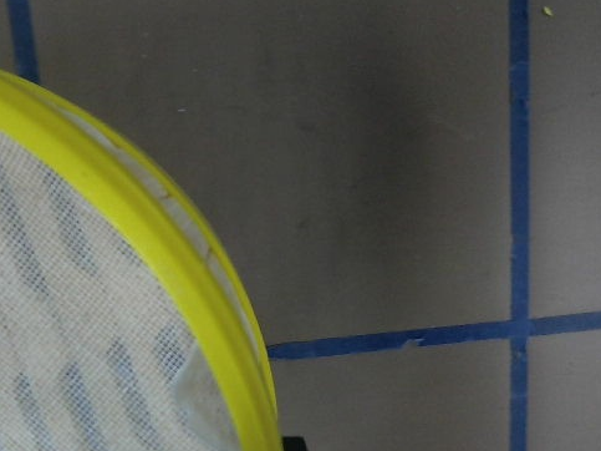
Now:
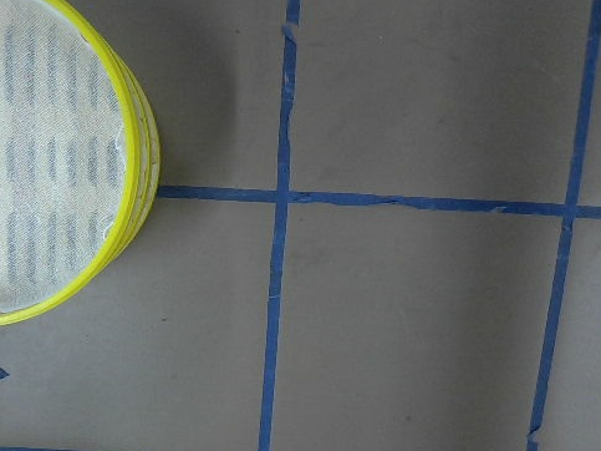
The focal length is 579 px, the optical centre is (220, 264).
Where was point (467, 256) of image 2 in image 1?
[375, 415]
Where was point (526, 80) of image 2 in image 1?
[425, 144]
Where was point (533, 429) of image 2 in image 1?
out of view
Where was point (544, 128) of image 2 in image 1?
[463, 214]
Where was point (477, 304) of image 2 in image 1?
out of view
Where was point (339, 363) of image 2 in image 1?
out of view
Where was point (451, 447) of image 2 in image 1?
out of view
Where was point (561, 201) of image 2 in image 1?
[504, 315]
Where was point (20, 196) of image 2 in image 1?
out of view
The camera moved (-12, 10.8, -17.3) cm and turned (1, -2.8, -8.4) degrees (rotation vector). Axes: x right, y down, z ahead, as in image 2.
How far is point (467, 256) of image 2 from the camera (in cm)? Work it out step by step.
In image 1: (375, 415)
Lens distortion: small
Corrected for the turn = (375, 415) rotated by (-1, 2.8, 8.4) degrees = (381, 451)
Shift in y = 451 - 256 = 195 px
Pixels from centre = 451 - 264 = 187 px
Depth = (focal length * move down - pixels from centre * move ahead) / shift = (579 * 10.8 - 187 * (-17.3)) / 195 = (6253.2 - (-3235.1)) / 195 = 9488.3 / 195 = 48.7 cm
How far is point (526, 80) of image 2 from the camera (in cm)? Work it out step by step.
In image 1: (425, 144)
Lens distortion: small
Corrected for the turn = (425, 144) rotated by (-1, 2.8, 8.4) degrees = (472, 186)
Shift in y = 186 - 80 = 106 px
Pixels from centre = 186 - 264 = -78 px
Depth = (focal length * move down - pixels from centre * move ahead) / shift = (579 * 10.8 - (-78) * (-17.3)) / 106 = (6253.2 - 1349.4) / 106 = 4903.8 / 106 = 46.3 cm
